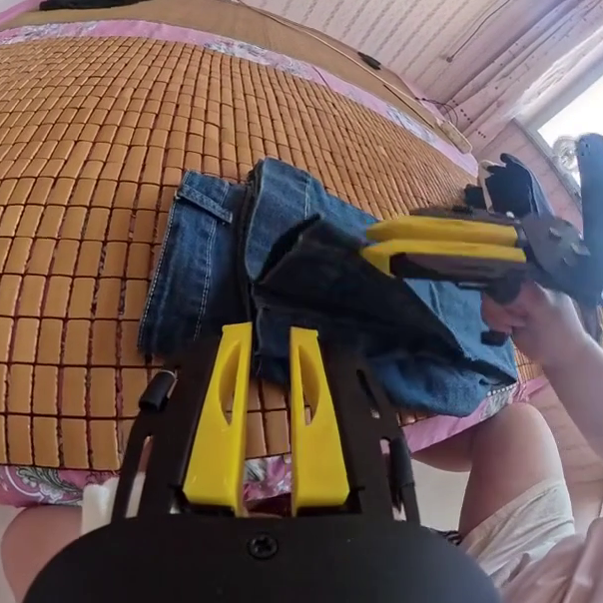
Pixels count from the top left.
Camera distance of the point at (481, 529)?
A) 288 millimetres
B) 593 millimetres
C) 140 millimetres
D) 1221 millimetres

A) 288 millimetres

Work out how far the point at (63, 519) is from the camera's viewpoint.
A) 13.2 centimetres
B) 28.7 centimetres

A) 13.2 centimetres

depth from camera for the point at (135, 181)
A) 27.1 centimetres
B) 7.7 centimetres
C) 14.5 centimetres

A) 27.1 centimetres

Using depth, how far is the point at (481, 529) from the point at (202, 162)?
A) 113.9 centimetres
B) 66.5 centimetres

B) 66.5 centimetres

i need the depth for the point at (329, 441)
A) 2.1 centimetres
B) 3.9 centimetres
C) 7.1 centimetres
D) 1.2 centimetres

C) 7.1 centimetres

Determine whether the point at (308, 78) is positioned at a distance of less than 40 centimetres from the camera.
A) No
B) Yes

A) No

